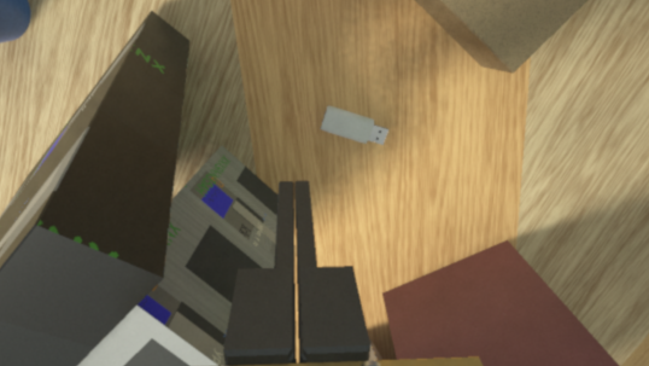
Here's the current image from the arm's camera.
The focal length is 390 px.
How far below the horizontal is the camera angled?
69°
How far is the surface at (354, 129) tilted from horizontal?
2°
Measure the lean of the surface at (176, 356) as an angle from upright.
90°
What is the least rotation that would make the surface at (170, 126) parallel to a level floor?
90°
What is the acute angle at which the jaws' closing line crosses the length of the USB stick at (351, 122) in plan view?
18°
